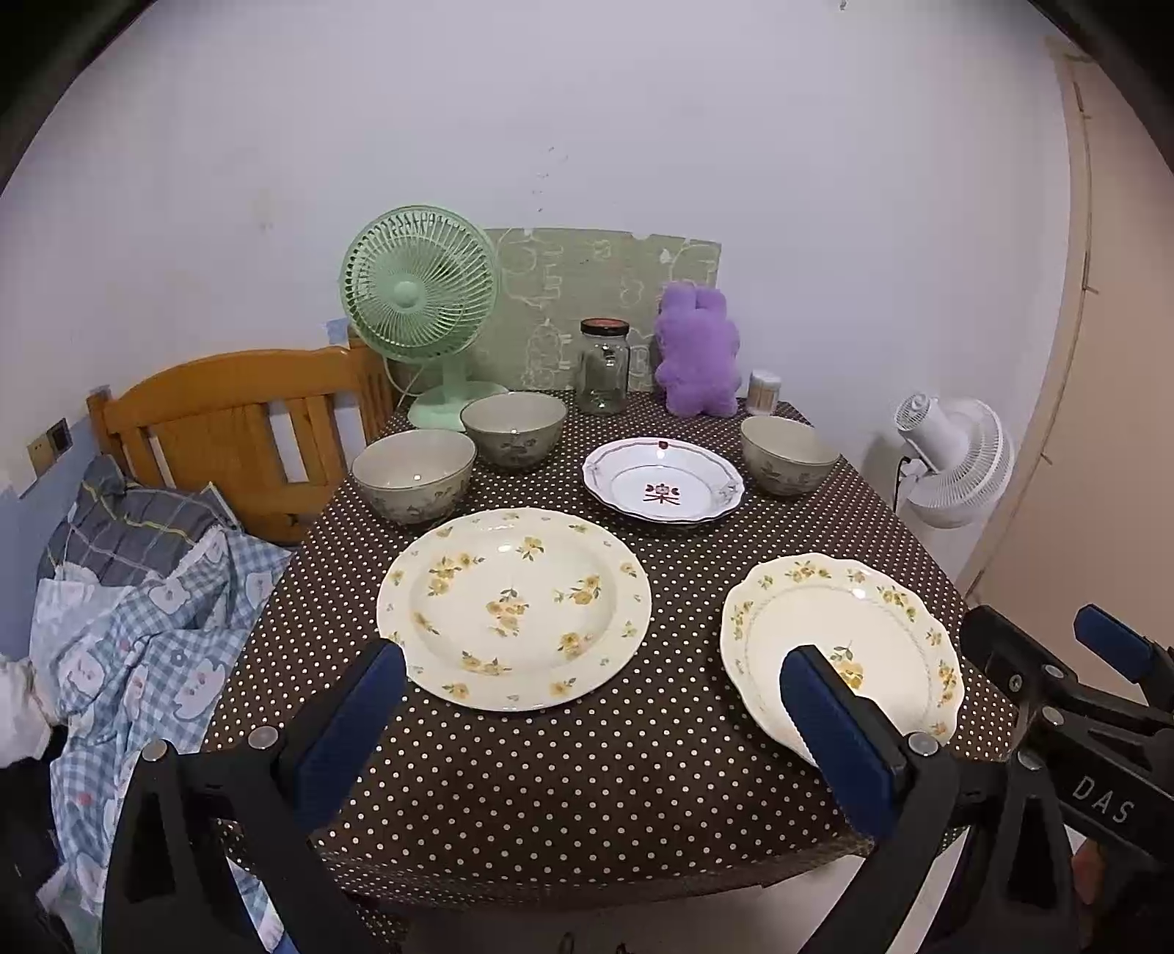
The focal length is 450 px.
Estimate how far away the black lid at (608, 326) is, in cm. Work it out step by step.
Real size ≈ 6.9 cm
Edges: (580, 326), (629, 326)
Size in the image = 629 - 580 = 49 px
Depth = focal length * real size / size in the image = 450 * 6.9 / 49 = 63.4 cm
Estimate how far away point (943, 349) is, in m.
0.747
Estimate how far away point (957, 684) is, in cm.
24.3
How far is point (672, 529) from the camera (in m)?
0.454
